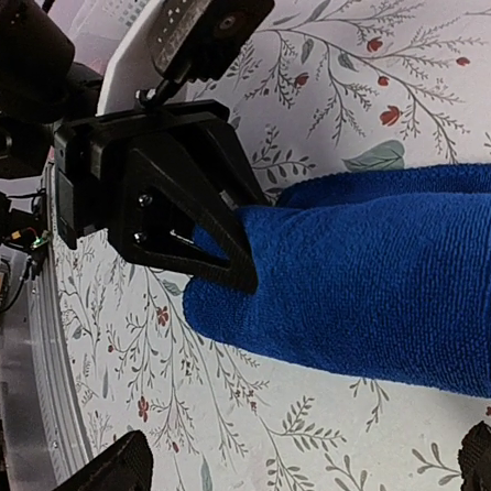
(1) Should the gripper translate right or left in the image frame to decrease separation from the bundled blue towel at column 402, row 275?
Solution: right
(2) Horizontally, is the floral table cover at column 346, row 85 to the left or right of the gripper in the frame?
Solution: right
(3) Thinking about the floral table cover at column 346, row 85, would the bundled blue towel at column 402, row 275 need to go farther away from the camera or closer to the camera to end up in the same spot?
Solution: farther
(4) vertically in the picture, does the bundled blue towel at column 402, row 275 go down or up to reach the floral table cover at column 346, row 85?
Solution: up
